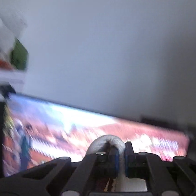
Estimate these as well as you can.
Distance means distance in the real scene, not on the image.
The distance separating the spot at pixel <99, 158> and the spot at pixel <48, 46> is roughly 0.632 m.
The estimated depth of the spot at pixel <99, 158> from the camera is 0.088 m.
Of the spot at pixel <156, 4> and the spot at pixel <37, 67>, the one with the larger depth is the spot at pixel <37, 67>.
